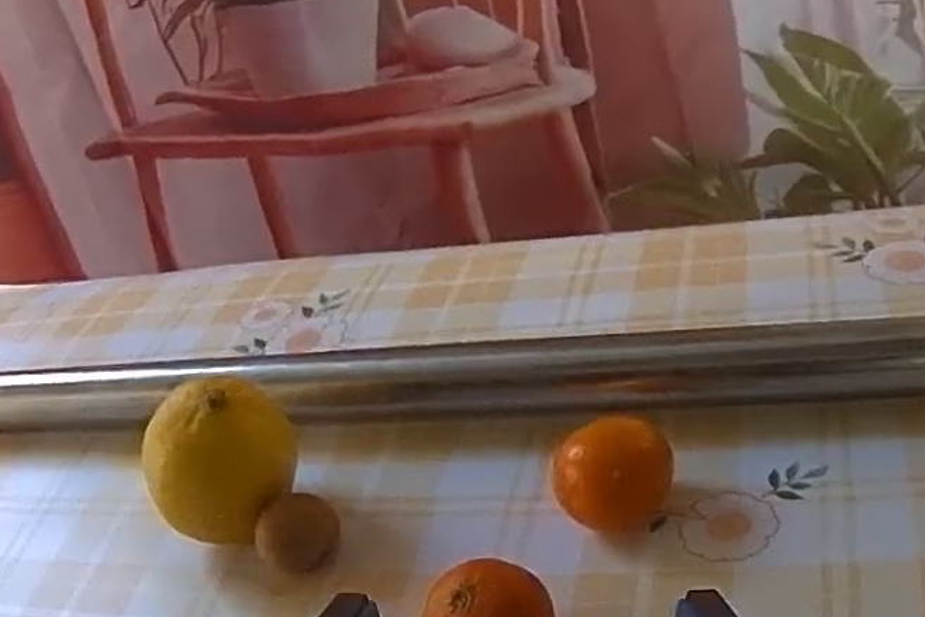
> With x growing to the right, is centre_x minus the lemon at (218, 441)'s x greater than zero?
A) yes
B) no
A
> If you faced the camera, which of your ears, right or left, would be farther from the lemon?
A) right
B) left
B
